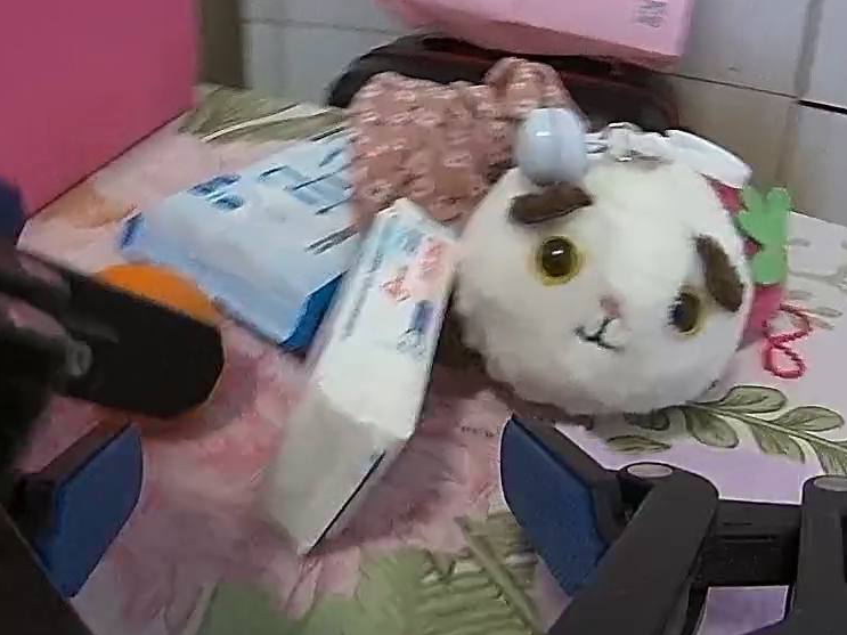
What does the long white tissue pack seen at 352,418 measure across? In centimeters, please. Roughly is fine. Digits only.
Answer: 2
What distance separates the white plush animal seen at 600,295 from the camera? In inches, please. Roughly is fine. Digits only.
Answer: 7
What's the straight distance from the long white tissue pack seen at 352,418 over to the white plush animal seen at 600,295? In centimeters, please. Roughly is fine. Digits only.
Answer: 6
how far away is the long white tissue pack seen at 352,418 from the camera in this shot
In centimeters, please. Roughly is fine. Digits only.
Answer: 16
